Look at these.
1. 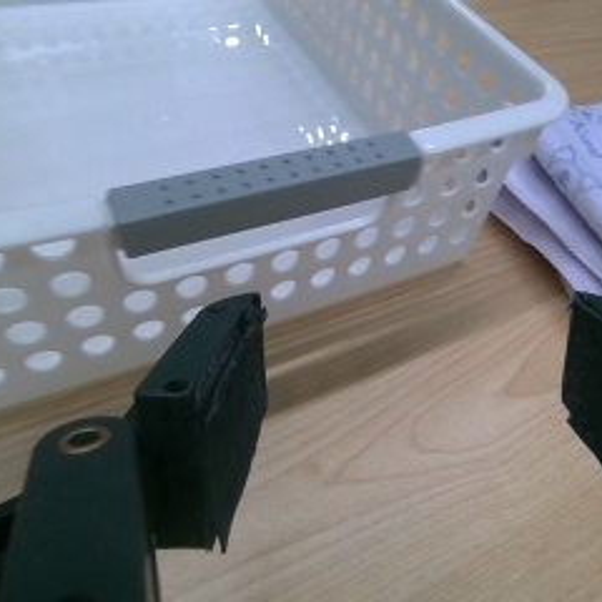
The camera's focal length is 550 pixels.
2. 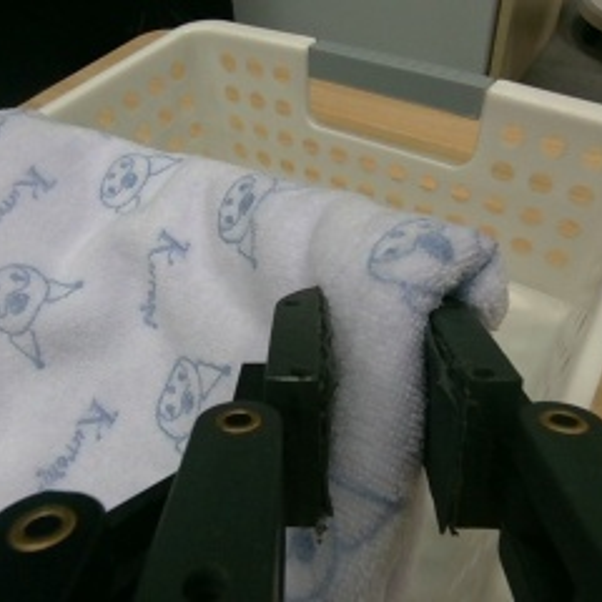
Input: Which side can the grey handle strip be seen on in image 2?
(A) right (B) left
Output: A
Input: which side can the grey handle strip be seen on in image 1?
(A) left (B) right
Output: A
